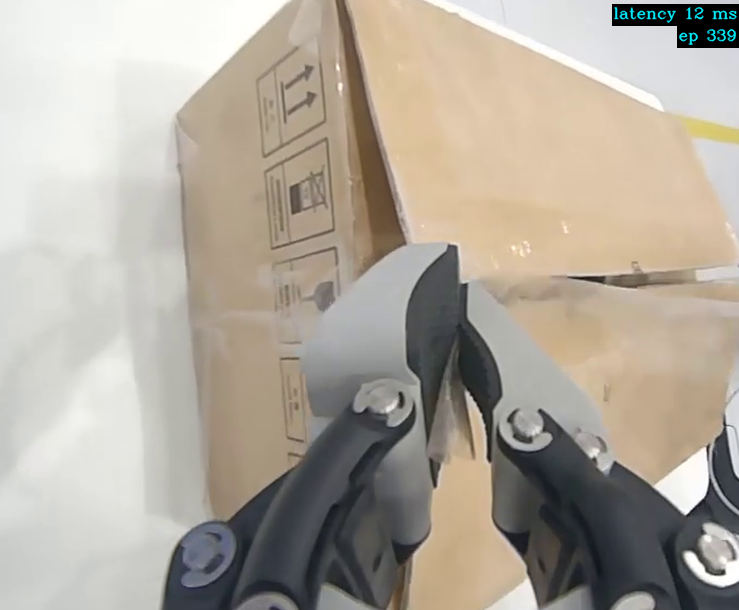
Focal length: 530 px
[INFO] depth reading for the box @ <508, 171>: 20 centimetres.
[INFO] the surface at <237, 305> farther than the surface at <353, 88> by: 8 centimetres.
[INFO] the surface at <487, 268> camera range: 18 centimetres.
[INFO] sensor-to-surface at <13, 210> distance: 26 centimetres.
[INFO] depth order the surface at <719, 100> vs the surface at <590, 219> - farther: The surface at <719, 100>.
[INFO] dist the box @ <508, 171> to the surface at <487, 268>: 5 centimetres.
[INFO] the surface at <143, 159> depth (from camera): 30 centimetres.
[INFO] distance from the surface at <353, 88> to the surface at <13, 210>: 18 centimetres.
